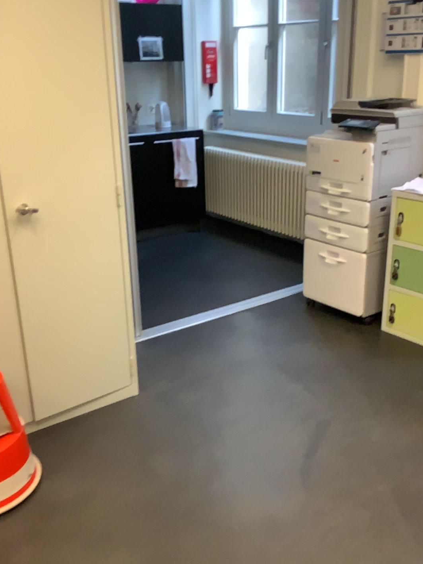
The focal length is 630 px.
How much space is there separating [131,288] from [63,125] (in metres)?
0.80

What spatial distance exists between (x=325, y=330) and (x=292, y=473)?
4.50 feet

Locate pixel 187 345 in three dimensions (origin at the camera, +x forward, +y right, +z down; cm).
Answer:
(345, -13, 35)

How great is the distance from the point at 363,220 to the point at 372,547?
1926 millimetres

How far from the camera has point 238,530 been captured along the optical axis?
2075mm

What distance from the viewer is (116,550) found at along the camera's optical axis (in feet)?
6.59

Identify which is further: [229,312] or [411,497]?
[229,312]

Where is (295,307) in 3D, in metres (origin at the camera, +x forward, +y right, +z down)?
(3.96, 0.53, 0.16)

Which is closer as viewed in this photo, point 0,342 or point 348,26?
point 0,342

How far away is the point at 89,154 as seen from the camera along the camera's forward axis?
2.52m

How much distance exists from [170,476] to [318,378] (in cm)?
102

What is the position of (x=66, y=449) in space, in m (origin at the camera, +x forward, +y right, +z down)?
(2.55, -0.59, 0.68)

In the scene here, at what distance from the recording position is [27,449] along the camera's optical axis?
2.49 metres

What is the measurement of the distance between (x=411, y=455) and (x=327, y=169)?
5.88 ft

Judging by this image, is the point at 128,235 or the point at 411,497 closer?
the point at 411,497

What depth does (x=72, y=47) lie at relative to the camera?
2.36m

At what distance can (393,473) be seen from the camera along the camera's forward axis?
2335 millimetres

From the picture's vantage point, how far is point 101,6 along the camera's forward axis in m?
2.39

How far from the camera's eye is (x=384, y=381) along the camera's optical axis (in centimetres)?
302

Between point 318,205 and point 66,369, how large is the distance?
1824 mm

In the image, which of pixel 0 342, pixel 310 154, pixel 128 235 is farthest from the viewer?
pixel 310 154

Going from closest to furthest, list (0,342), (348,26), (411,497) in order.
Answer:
(411,497) < (0,342) < (348,26)

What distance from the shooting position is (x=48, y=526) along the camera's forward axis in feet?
6.98
